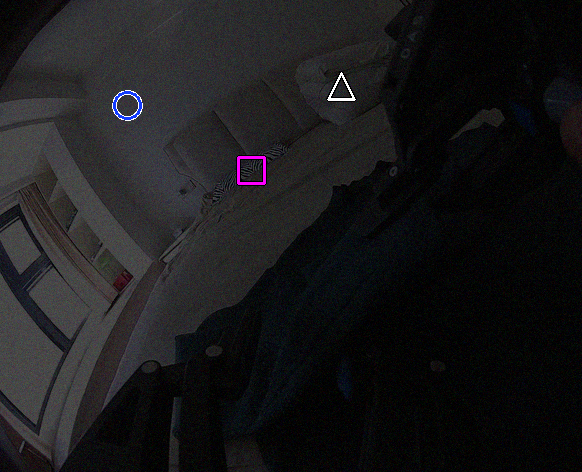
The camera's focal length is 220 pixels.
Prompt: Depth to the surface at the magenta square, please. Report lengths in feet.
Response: Approx. 4.4 ft.

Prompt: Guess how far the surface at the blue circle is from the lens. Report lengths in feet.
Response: Approx. 4.1 ft.

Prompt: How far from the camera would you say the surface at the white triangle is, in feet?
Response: Approx. 2.9 ft.

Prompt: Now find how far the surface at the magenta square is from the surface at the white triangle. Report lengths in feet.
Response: Approx. 2.5 ft.

